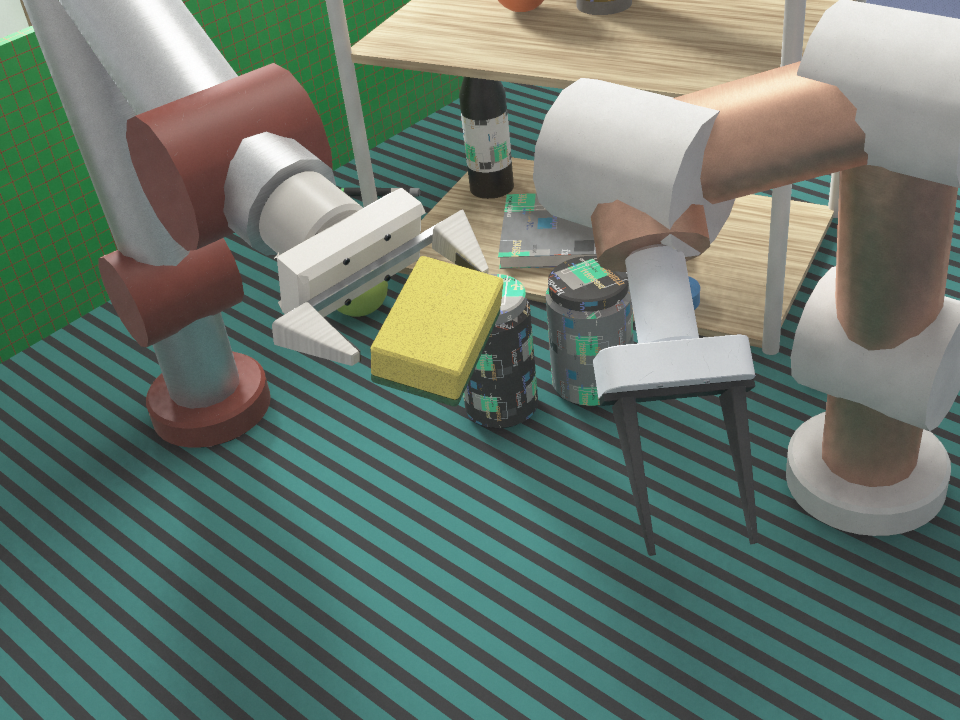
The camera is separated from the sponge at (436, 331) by 70 centimetres.
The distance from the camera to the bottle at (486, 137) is 149 centimetres.
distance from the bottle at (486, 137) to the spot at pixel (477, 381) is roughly 45 centimetres
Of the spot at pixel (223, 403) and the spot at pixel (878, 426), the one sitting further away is the spot at pixel (223, 403).
